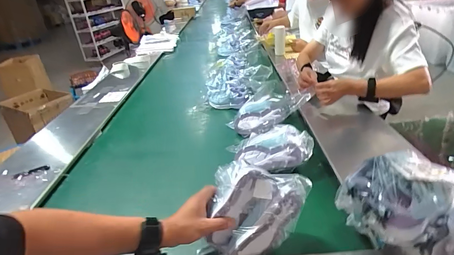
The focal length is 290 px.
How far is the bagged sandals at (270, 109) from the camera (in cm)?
111.7
